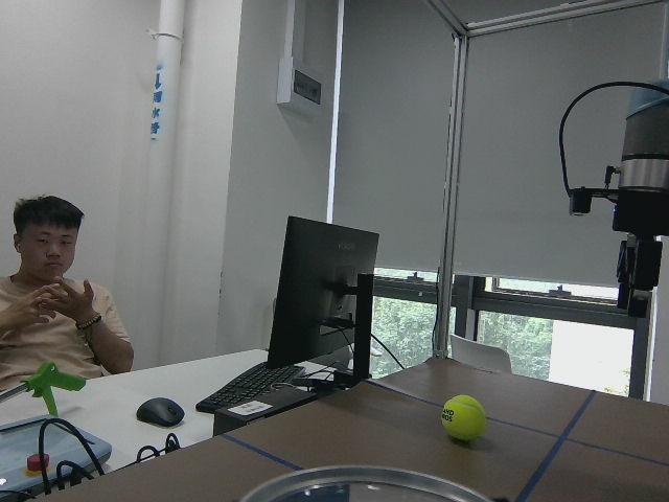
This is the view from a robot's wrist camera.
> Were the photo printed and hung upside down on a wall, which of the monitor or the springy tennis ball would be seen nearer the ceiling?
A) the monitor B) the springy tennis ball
B) the springy tennis ball
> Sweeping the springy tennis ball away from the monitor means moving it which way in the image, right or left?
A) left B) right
B) right
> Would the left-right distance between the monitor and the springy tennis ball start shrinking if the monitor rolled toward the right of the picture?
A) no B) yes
B) yes
